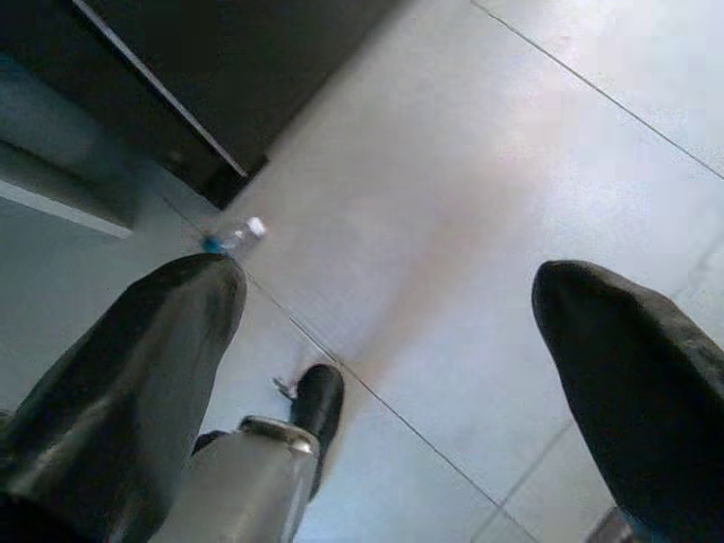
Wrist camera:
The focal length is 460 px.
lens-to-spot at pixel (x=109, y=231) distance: 0.684 m
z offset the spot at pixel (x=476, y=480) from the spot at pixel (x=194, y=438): 0.534 m
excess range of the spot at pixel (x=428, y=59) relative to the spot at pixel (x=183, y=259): 0.641 m
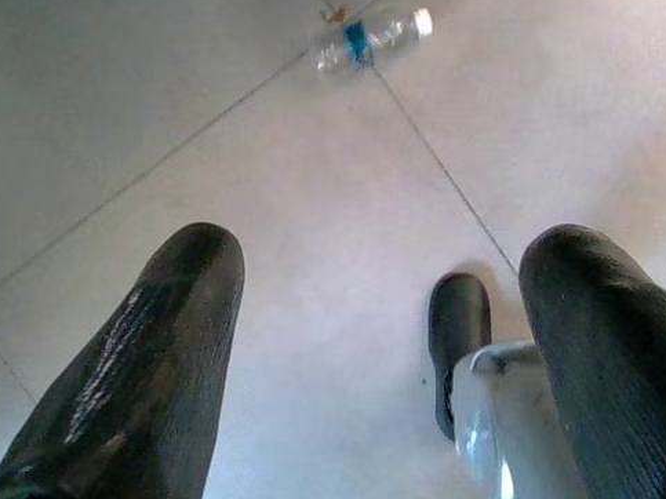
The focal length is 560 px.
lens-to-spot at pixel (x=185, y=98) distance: 0.642 m
